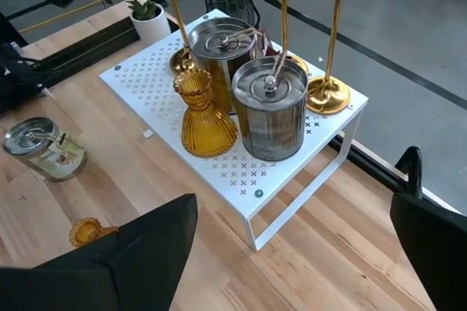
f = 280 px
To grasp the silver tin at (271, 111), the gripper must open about 67 millimetres.
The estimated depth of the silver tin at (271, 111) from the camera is 259 millimetres.
